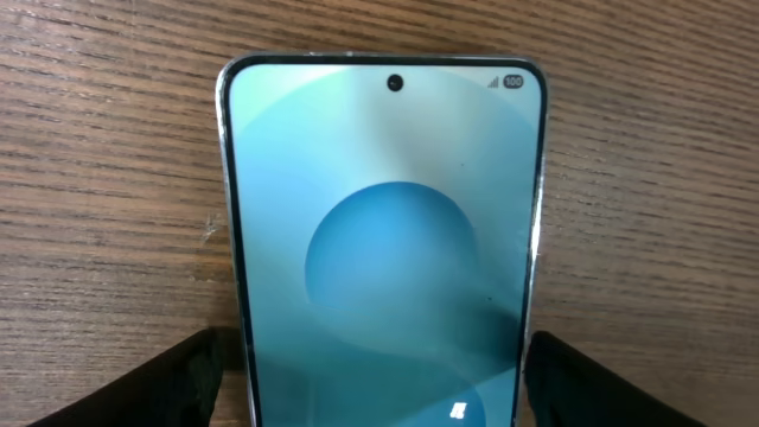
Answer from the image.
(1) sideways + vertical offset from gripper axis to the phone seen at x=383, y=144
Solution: Right: 2 millimetres / up: 51 millimetres.
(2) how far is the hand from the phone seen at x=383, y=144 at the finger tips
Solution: Roughly 51 millimetres.
